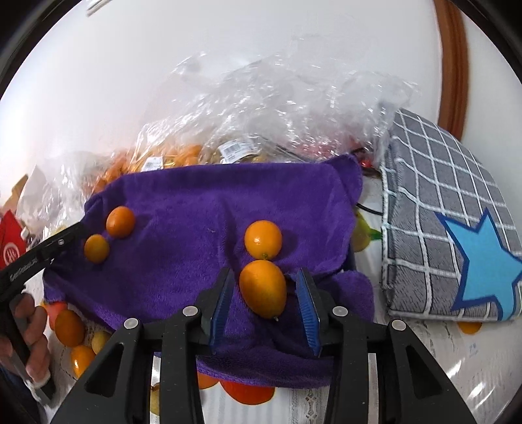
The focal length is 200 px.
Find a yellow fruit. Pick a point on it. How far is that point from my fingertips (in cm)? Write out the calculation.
Where the fingertips would meet: pixel (266, 276), depth ≈ 12.9 cm
Yellow fruit: pixel (261, 281), depth ≈ 12.7 cm
Ahead = object depth − fingertip depth = 12.7 − 12.9 = -0.2 cm
Right of the fingertips ≈ -0.3 cm
Down from the fingertips ≈ 0.3 cm
Total distance = √(ahead² + right² + down²) = √((-0.2)² + (-0.3)² + 0.3²) = 0.5 cm
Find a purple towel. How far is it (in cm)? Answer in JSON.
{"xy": [194, 214], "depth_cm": 22.7}
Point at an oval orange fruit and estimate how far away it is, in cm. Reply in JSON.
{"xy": [120, 222], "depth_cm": 19.6}
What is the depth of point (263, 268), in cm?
13.2
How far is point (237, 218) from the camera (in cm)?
21.1
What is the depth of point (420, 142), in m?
0.20
